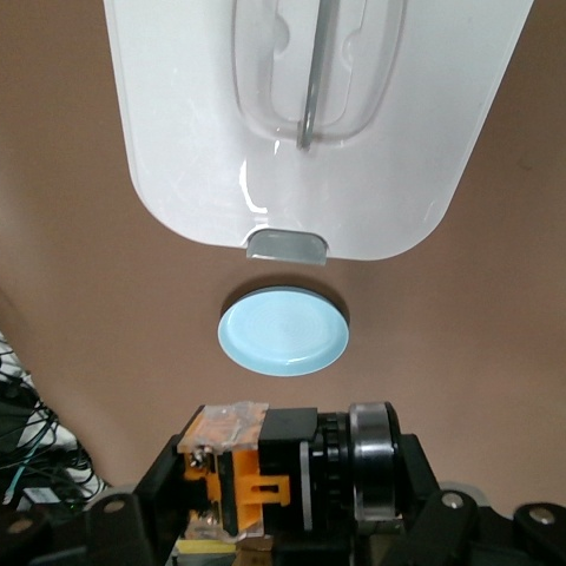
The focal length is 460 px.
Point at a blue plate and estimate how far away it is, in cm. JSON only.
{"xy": [281, 330], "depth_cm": 67.1}
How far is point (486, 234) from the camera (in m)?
0.57
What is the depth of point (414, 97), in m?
0.30
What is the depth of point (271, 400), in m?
0.81
